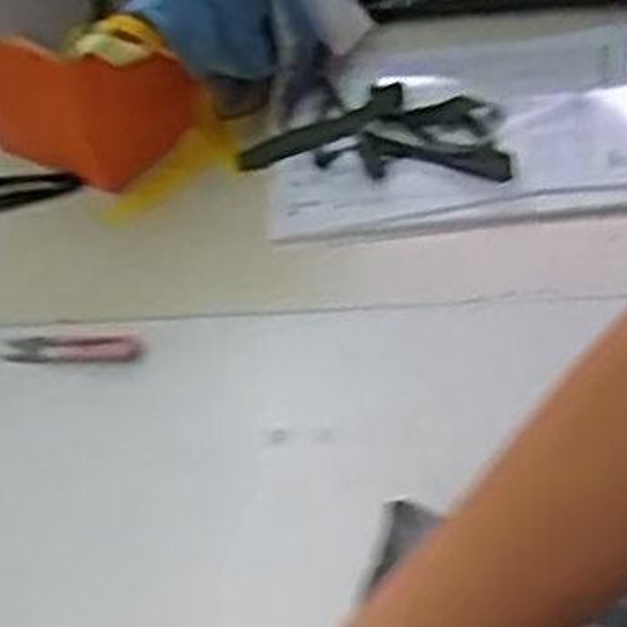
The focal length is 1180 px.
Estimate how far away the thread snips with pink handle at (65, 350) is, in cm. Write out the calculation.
Edge pixels: (7, 349), (144, 349)
Actual size ≈ 9.4 cm
Apparent size = 144 − 7 = 137 px
Depth = focal length × actual size ÷ apparent size = 1180 × 9.4 ÷ 137 = 81.0 cm
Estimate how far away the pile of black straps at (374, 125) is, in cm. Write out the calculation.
Edge pixels: (238, 153), (513, 160)
Actual size ≈ 22.1 cm
Apparent size = √((513 − 238)² + (160 − 153)²) = 275 px
Depth = focal length × actual size ÷ apparent size = 1180 × 22.1 ÷ 275 = 94.8 cm
